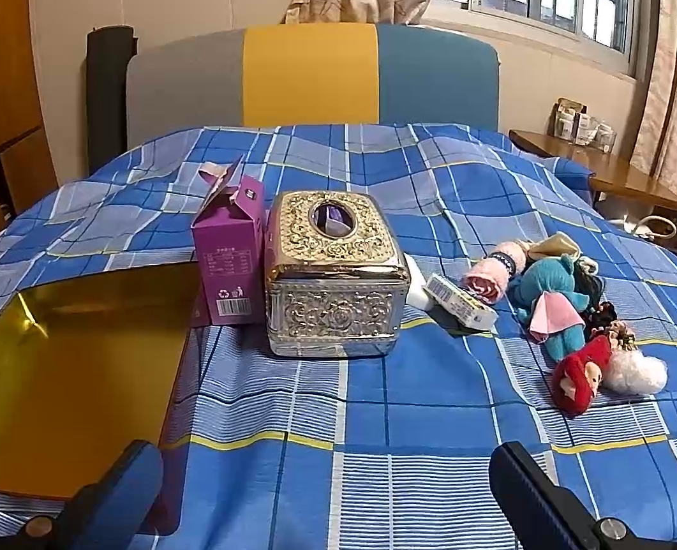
(1) Between the surface at (95,269) and the blue plaid tablecloth at (392,424), what's the distance in mm?
Solution: Around 463 mm
(2) Can the camera see the red-hooded doll right now? (Y/N)
Solution: Y
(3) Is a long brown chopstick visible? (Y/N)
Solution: N
(4) How far into the scene is the purple carton, counting from the camera in mm?
Solution: Around 358 mm
(5) Point to the teal plush doll, then give the depth in mm.
Solution: (552,297), 406 mm
